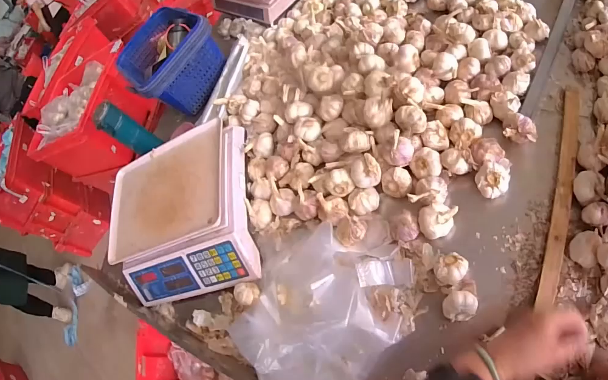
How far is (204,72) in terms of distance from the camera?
0.892m

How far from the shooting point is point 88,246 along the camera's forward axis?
225.1cm

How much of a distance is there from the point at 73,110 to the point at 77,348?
1.650 meters

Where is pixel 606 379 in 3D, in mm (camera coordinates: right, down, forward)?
(359, 244, 303)

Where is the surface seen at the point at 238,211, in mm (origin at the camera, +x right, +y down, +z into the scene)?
(-118, 38, 661)

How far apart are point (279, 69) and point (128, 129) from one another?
0.392m

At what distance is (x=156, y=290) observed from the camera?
73.5 centimetres

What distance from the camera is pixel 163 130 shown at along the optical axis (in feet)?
3.437

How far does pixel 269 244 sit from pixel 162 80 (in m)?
0.462

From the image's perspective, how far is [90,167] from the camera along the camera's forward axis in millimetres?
1402

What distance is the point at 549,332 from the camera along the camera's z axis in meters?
0.316

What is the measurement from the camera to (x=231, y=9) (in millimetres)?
1006

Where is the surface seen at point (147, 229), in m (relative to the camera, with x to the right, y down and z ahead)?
(-0.320, 0.076, 0.706)

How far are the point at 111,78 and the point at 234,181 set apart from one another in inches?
35.64

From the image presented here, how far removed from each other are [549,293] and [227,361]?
55.1 cm

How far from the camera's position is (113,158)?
1329 mm

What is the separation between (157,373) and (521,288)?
1.495 m

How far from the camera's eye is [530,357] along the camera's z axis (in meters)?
0.311
